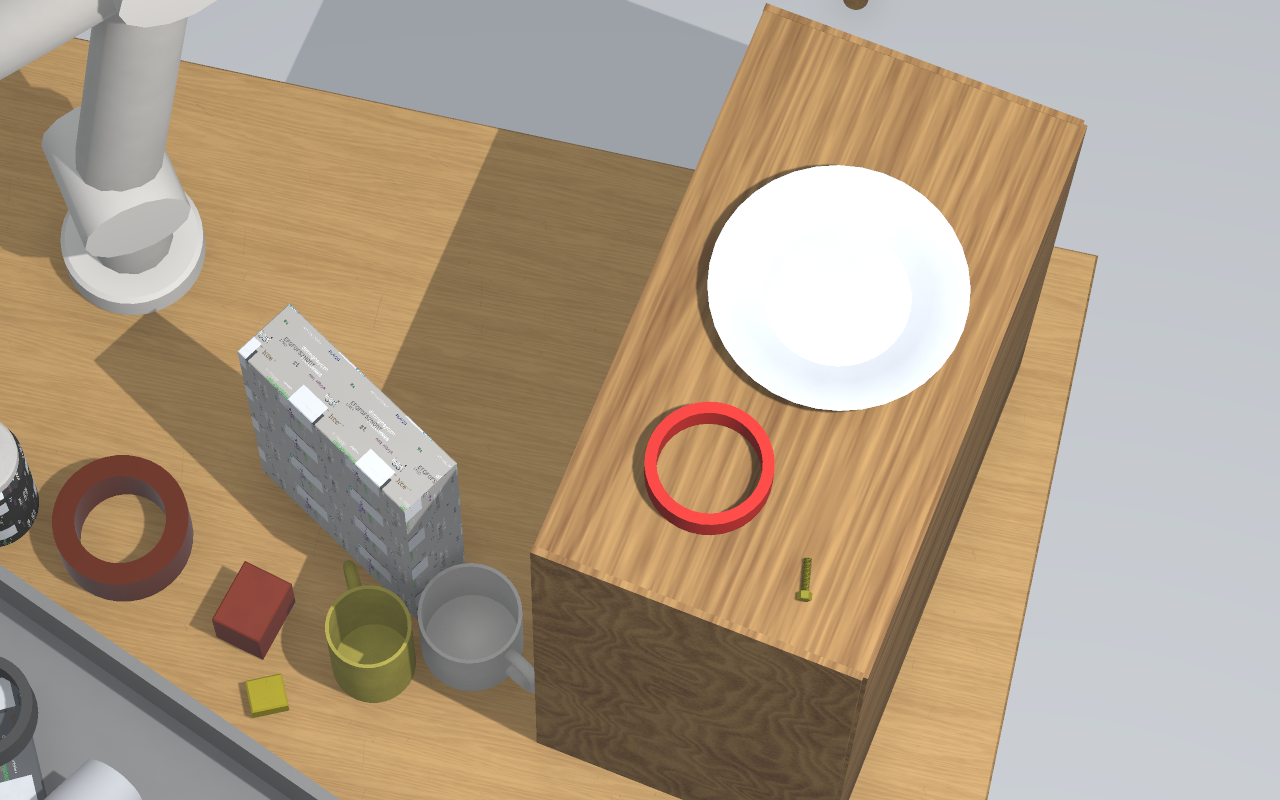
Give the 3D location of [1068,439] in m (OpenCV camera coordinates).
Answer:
(0.452, 0.042, 4.536)

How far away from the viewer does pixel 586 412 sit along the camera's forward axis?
3.66 m

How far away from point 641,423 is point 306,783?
0.54m

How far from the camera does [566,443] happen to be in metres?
3.65

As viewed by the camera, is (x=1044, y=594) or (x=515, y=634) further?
(x=1044, y=594)

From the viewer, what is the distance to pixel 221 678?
3576mm

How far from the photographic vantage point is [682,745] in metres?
3.39

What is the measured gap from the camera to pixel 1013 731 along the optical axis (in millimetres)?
4428

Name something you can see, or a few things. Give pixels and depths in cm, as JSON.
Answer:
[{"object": "mug", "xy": [370, 641], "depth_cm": 358.4}, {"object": "block", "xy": [267, 695], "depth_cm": 355.2}]

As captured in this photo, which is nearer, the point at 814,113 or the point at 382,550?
the point at 814,113

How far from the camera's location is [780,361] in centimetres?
311.4

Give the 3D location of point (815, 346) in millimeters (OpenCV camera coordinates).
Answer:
(127, -39, 3124)

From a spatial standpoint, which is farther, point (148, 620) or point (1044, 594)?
point (1044, 594)

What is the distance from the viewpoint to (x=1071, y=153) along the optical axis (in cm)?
318.3

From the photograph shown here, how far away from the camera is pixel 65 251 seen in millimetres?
3665

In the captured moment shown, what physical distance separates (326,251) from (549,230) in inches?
7.59

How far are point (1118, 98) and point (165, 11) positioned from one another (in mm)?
1715

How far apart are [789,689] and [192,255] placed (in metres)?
0.80
